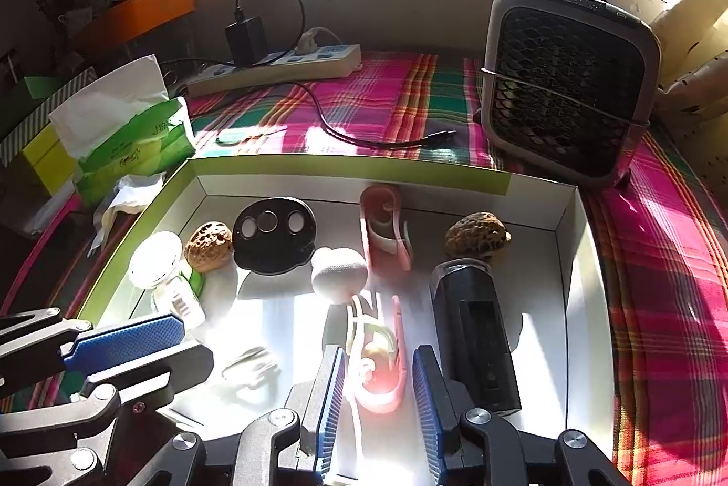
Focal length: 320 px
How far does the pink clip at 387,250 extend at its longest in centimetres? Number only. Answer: 4.6
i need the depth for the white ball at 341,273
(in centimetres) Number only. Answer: 13.8
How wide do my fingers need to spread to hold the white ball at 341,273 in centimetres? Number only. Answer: 2.4
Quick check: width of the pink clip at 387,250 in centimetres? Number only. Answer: 2.2
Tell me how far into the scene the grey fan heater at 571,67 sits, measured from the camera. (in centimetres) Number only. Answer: 13.7
